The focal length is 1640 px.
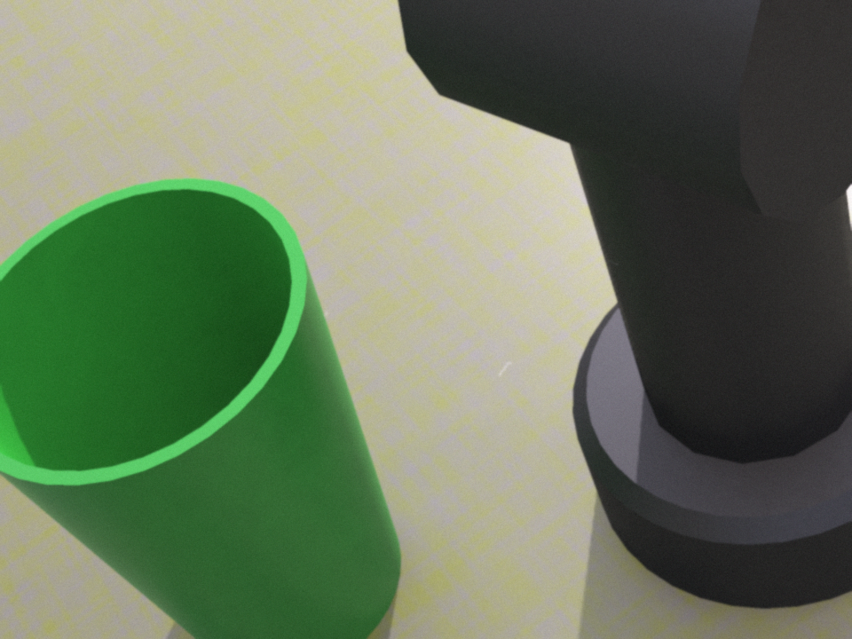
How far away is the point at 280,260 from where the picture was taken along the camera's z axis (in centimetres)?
33.5

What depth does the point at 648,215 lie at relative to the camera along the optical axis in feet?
0.936

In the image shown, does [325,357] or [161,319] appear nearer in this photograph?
[325,357]

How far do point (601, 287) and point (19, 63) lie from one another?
23.9 cm

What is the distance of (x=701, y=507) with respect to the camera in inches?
13.20

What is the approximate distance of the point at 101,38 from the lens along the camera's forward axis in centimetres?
55.3

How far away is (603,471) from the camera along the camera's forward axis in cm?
35.0

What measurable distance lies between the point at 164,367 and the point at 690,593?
128mm

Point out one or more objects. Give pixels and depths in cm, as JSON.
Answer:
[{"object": "cup", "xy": [156, 365], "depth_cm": 37.2}]

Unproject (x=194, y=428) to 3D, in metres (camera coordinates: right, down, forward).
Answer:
(-0.054, 0.026, 0.387)

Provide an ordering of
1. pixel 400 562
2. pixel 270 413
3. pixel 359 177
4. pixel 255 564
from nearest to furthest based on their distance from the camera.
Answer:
pixel 270 413
pixel 255 564
pixel 400 562
pixel 359 177

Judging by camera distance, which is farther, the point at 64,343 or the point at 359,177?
the point at 359,177

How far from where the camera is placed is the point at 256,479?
1.028ft

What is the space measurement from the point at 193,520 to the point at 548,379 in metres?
0.126

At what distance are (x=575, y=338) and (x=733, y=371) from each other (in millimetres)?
104

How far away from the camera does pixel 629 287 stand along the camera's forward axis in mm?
310

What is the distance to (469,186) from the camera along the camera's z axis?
461mm

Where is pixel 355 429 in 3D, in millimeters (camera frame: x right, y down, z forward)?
(-15, 23, 348)
